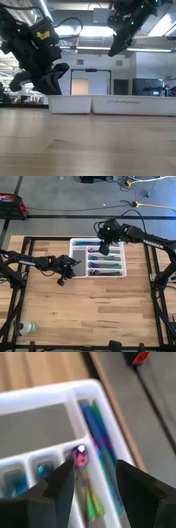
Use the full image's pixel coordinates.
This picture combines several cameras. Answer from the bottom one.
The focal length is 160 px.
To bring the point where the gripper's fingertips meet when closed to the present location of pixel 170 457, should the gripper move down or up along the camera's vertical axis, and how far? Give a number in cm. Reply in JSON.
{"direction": "down", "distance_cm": 15.0}

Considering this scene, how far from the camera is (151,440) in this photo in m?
1.59

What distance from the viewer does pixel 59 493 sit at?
6.2 cm

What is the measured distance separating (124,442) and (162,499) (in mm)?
266

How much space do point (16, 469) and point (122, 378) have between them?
68.56 inches

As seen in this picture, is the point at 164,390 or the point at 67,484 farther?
the point at 164,390

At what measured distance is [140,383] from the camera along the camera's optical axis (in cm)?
179.6

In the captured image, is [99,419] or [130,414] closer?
[99,419]

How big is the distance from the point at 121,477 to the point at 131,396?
1745 mm

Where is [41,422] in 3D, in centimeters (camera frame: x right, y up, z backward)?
(-9.7, 3.7, -33.1)

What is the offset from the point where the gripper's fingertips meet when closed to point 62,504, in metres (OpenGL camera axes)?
(-0.017, -0.009, 0.042)

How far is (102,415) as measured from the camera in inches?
13.72

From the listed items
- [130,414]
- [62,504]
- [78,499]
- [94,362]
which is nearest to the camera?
[62,504]

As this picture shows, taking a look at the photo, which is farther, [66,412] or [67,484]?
[66,412]

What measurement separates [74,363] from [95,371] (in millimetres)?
59

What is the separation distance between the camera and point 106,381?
407 mm

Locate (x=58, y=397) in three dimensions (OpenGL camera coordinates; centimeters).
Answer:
(-6.1, 8.8, -32.4)

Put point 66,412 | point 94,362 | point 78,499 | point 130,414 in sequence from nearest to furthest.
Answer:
point 78,499 → point 66,412 → point 94,362 → point 130,414

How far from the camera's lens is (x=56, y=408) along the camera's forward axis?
1.137ft

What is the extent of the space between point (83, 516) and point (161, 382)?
1.98 meters

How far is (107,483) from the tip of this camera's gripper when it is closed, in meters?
0.21

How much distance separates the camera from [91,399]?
35.5cm

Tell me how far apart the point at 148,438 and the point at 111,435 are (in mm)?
1359

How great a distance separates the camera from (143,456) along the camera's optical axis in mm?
1509

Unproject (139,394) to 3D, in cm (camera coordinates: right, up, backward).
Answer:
(55.5, 49.4, -174.2)

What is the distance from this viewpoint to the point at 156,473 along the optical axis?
58.56 inches

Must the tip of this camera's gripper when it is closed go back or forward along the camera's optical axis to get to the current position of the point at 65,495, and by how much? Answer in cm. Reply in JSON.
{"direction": "back", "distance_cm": 3.7}
